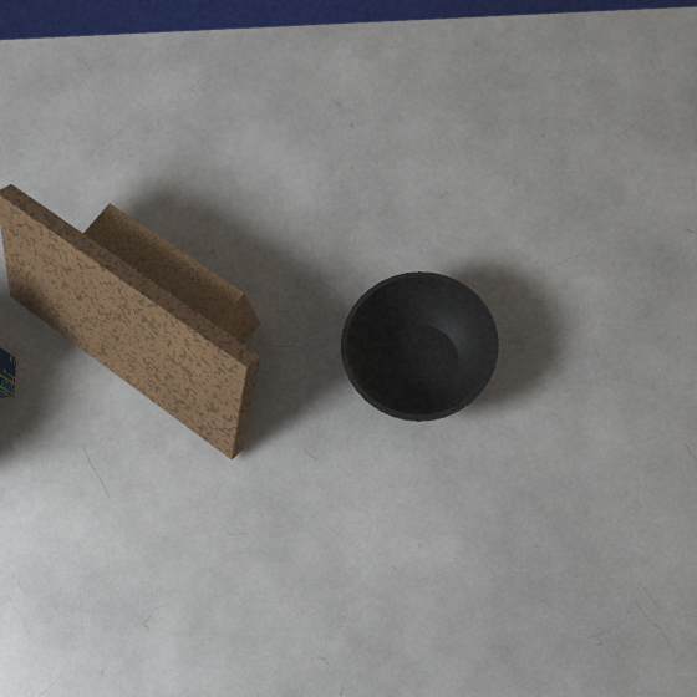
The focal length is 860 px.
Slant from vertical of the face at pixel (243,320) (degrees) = 0
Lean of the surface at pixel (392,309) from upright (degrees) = 36
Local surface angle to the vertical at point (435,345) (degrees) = 90
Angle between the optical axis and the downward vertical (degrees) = 19
